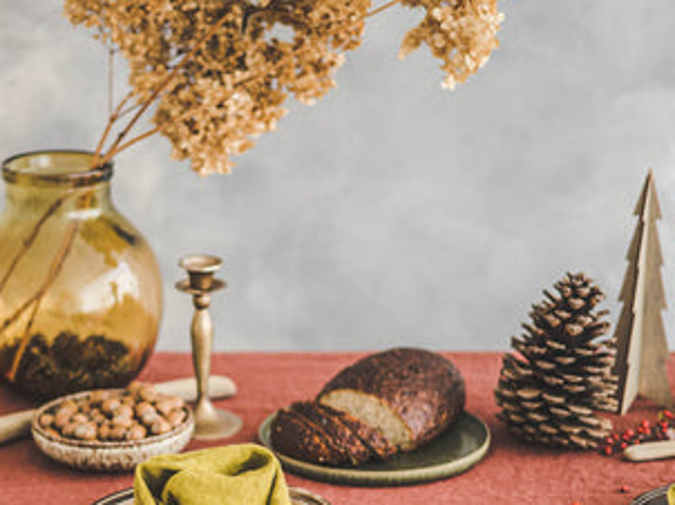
approx. length of the green ceramic plate at (403, 463) ... 20 cm
the brass candlestick longest dimension ... 20 cm
